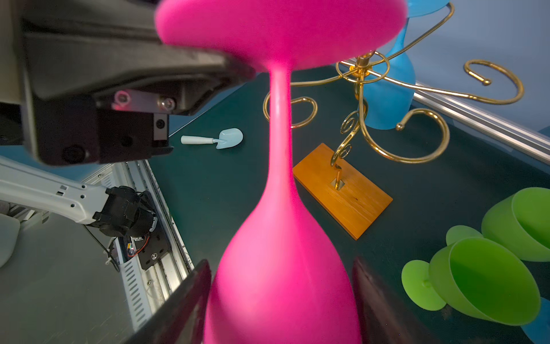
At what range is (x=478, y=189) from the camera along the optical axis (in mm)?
431

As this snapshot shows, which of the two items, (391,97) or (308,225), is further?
(391,97)

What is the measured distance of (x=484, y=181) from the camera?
0.44m

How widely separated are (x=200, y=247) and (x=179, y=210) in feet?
0.41

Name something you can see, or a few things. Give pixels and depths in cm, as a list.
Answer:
- pale blue trowel [214,140]: 62.4 cm

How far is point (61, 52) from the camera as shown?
2.87 inches

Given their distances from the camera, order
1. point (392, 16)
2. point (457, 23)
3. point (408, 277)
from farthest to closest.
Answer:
1. point (457, 23)
2. point (408, 277)
3. point (392, 16)

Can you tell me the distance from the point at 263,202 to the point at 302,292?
0.03 m

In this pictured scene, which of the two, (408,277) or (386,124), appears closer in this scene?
(386,124)

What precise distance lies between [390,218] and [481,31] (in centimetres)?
40.1

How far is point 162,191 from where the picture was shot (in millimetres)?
569

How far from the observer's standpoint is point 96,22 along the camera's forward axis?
7.0 centimetres

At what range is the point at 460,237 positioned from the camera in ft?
1.27

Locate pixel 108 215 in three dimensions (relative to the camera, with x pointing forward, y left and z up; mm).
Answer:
(392, 342, -110)

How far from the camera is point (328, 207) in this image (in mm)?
445

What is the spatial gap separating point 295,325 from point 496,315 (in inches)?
12.98

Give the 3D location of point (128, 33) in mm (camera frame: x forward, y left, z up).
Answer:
(71, 55, 43)

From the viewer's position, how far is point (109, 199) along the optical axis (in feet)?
1.31
